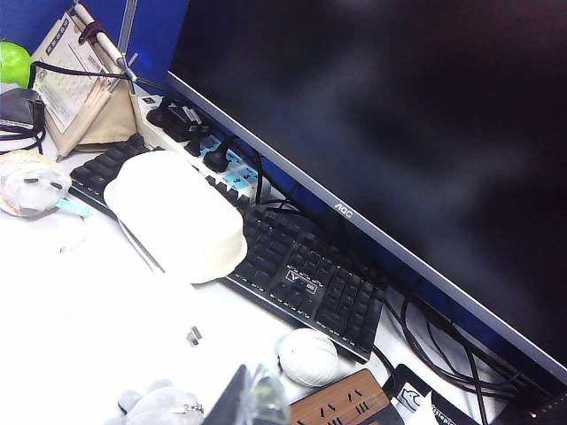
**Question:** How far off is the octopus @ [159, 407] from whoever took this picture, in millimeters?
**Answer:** around 322mm

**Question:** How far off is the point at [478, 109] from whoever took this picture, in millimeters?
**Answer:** around 385mm

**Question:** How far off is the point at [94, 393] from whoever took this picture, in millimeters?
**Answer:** around 353mm

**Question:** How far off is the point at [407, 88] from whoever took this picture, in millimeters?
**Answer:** around 410mm

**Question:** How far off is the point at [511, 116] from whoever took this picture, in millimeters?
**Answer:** around 374mm

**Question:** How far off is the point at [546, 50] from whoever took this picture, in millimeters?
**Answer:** around 345mm

